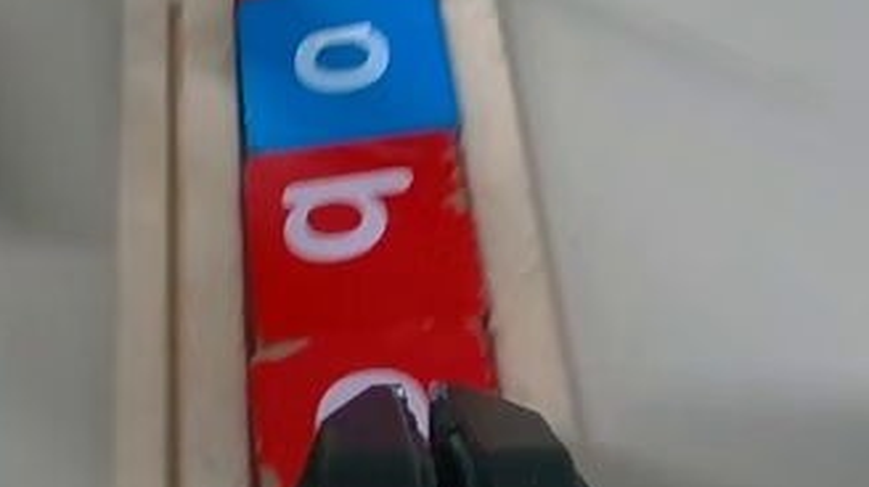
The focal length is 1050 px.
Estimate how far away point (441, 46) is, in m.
0.159
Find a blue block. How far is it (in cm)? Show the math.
Pixel: (343, 62)
Edges: (240, 73), (446, 50)
Span in the image = sqrt((446 - 240)^2 + (73 - 50)^2) = 207 px
Physical span ≈ 3.1 cm
Depth = focal length * physical span / span in the image = 1050 * 3.1 / 207 = 15.7 cm
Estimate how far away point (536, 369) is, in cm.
14.3
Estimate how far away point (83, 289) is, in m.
0.157
